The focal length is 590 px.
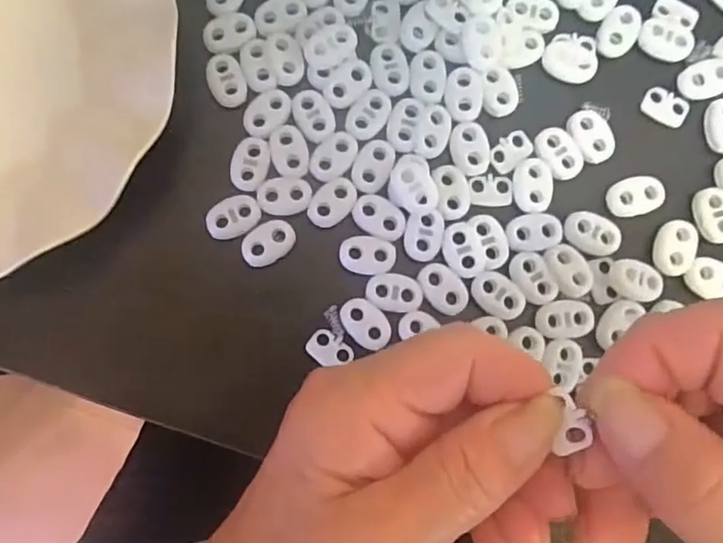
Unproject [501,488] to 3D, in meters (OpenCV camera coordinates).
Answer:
(0.036, 0.057, 0.158)

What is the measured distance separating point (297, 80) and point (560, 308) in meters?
0.142

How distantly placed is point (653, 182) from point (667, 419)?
13.5 cm

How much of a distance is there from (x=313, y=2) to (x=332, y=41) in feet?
0.083

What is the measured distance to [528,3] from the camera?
0.263 meters

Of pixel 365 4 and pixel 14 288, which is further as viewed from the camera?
pixel 365 4

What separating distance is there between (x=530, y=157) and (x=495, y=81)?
0.035 meters

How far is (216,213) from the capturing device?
0.770ft

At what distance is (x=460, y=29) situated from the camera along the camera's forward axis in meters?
0.255

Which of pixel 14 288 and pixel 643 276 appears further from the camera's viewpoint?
pixel 643 276

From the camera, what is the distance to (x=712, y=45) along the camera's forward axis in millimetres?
273

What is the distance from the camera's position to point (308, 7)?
253 millimetres

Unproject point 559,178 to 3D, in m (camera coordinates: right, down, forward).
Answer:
(0.080, -0.038, 0.255)

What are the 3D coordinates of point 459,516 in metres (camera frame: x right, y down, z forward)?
(0.025, 0.063, 0.152)

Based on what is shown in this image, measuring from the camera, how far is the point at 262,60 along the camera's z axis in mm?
247

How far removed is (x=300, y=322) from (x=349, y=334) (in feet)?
0.076

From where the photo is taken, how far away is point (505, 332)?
0.242 m

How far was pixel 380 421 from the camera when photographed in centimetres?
15.8

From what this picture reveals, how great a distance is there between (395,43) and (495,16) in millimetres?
42

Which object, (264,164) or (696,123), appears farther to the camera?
(696,123)

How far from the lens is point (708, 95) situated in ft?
0.872
